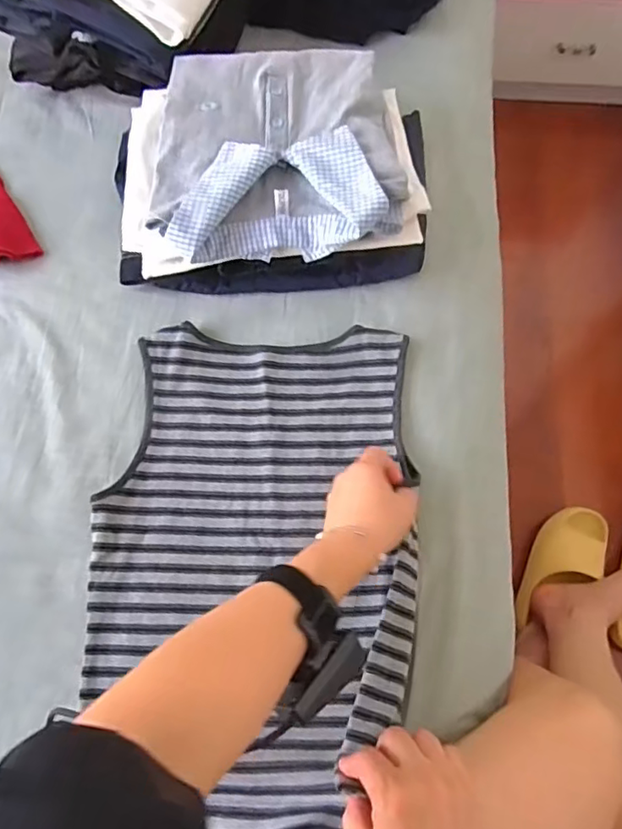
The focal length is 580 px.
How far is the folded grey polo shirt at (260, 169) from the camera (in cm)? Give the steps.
Endpoints: (152, 184), (407, 184)
True size ≈ 26.9 cm
Size in the image = 407 - 152 = 255 px
Distance from the camera = focal length * true size / size in the image = 580 * 26.9 / 255 = 61.2 cm
